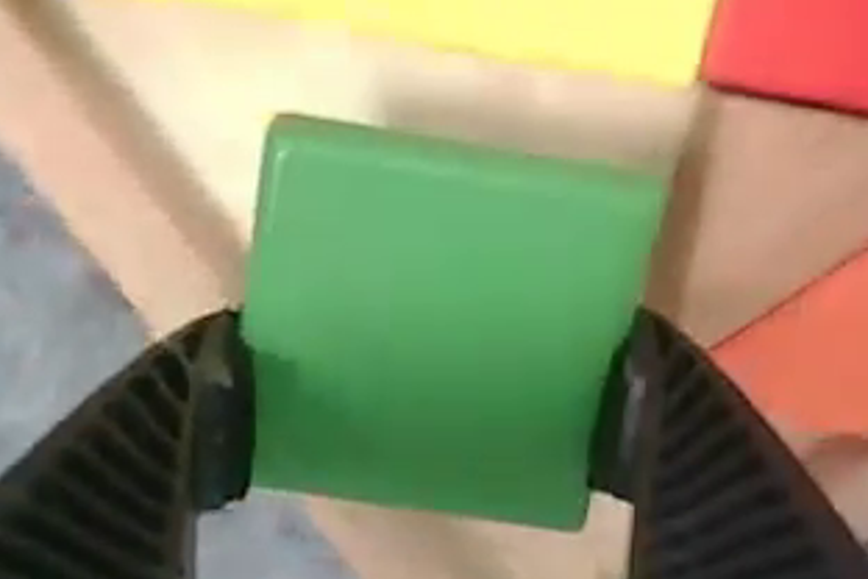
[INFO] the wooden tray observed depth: 13.1 centimetres.
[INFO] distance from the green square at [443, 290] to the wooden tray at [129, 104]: 4.0 centimetres.
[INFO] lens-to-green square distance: 11.7 centimetres.
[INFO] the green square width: 3.5 centimetres.
